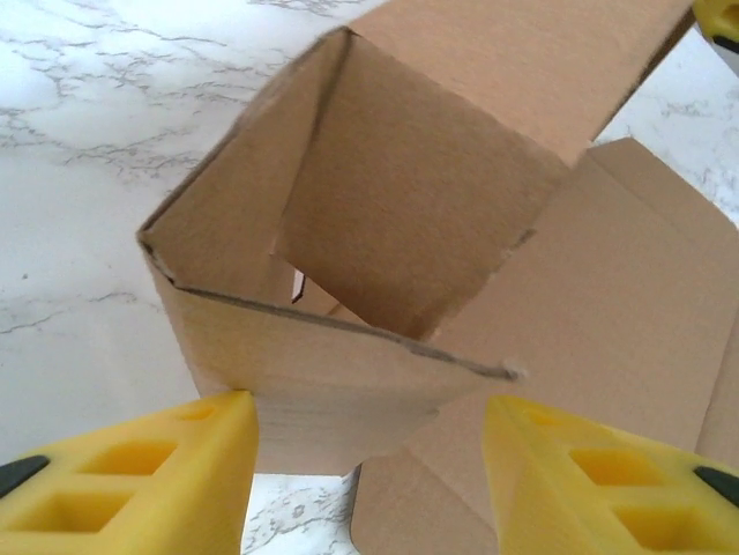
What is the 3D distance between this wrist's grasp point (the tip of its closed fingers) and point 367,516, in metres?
0.124

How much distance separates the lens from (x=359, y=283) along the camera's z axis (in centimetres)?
11.3

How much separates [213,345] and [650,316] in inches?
12.66

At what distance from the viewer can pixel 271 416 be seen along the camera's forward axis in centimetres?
10.4

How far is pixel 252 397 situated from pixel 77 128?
0.683 ft

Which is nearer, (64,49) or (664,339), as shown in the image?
(64,49)

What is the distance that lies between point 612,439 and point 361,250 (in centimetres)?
6.3

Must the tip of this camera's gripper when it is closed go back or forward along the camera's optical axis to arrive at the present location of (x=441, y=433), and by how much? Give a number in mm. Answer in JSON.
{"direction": "forward", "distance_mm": 126}

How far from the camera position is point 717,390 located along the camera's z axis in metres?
0.299

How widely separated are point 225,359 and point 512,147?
6.2 cm

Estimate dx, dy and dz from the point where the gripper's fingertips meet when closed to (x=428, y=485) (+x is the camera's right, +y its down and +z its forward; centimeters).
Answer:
(2.7, 6.7, 11.4)

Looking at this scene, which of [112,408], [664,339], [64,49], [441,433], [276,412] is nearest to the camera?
[276,412]

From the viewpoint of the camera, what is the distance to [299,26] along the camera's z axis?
1.031ft

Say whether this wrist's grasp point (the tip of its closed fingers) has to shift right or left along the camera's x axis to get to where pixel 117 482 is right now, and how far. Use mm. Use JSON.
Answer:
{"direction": "left", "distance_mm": 34}

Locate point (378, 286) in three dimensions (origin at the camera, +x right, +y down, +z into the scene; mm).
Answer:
(2, 3, 110)

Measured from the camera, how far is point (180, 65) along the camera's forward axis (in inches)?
10.43

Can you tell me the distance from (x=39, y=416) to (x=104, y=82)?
0.175 meters

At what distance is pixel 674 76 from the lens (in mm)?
481

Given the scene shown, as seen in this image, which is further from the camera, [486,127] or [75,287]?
[75,287]

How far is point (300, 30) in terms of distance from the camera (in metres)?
0.313

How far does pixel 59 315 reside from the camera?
0.188 metres

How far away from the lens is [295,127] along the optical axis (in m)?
0.088

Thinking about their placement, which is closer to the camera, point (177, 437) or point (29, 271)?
point (177, 437)

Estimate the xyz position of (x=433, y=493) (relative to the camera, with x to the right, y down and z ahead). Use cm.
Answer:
(3.0, 10.0, 20.8)

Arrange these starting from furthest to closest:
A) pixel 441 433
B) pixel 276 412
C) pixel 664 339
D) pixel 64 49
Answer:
pixel 664 339
pixel 64 49
pixel 441 433
pixel 276 412

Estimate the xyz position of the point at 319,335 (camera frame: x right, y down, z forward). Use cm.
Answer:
(-0.7, 0.9, 6.9)

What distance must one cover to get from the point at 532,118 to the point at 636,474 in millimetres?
60
